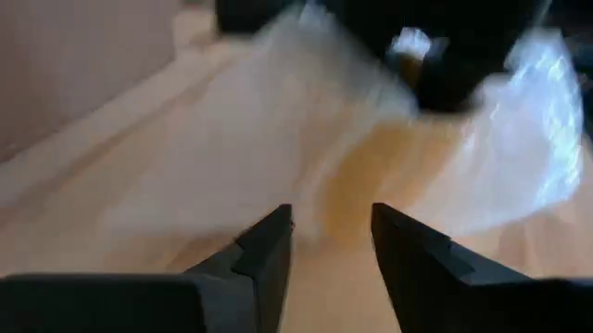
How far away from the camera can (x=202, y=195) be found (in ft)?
0.655

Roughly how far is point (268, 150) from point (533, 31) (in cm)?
17.8

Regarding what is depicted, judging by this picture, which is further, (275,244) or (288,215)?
(288,215)

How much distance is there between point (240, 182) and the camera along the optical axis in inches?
8.39

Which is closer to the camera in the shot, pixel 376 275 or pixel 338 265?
pixel 376 275

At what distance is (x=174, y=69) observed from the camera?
1.072 feet

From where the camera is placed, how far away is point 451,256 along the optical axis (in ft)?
0.219

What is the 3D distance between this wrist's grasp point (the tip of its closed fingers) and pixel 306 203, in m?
0.097

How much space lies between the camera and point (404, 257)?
0.227 ft

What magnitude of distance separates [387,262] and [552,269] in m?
0.186

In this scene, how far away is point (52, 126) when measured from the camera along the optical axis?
22.0 centimetres

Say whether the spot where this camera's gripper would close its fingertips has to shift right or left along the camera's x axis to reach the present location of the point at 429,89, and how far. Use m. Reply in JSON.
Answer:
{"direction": "right", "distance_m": 0.049}

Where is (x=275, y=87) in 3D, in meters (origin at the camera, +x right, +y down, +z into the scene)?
(-0.026, -0.090, 0.328)

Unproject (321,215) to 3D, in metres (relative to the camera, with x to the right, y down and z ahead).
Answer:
(0.014, 0.031, 0.199)

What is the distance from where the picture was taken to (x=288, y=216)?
9.4 centimetres

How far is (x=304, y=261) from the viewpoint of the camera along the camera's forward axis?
0.569 ft

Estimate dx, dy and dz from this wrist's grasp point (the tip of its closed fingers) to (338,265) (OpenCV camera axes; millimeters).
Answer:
(13, 37, 65)

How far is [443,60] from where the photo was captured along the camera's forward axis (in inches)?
5.00

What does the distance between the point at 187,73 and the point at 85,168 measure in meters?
0.161

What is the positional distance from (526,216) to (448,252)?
0.212m

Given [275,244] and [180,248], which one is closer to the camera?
[275,244]

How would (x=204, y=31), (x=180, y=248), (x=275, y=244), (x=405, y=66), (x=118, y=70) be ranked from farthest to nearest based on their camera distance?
(x=204, y=31), (x=118, y=70), (x=180, y=248), (x=405, y=66), (x=275, y=244)

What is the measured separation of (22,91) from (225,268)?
0.222 meters

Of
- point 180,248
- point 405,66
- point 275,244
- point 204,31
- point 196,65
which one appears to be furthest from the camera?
point 204,31

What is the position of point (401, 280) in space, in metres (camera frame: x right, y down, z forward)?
(0.024, 0.026, 0.071)

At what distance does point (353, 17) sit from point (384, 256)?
0.098 meters

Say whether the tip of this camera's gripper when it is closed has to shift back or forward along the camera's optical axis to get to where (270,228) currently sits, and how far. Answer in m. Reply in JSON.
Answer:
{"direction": "back", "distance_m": 0.027}
